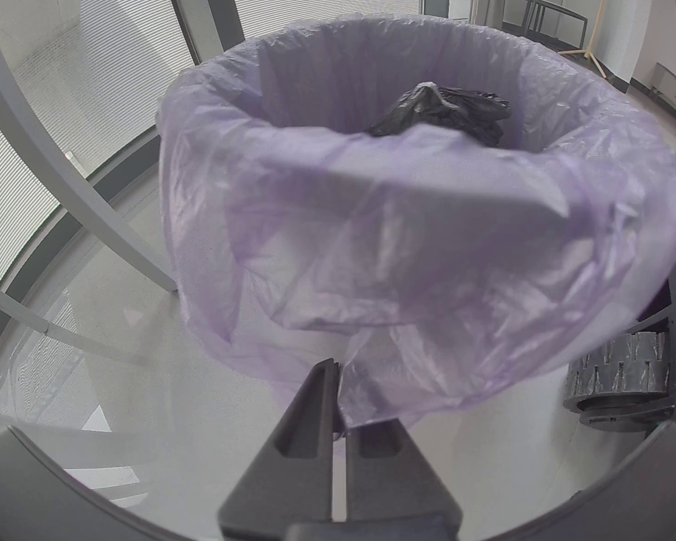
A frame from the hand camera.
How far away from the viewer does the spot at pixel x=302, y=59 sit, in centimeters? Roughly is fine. 12 centimeters
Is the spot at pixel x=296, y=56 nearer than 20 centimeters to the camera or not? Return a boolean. true
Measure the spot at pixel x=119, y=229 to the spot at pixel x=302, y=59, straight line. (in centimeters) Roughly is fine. 24 centimeters
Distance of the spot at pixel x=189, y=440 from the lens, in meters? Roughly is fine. 0.20 meters
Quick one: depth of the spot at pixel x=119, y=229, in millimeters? 190 millimeters
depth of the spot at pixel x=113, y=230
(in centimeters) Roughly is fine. 18 centimeters
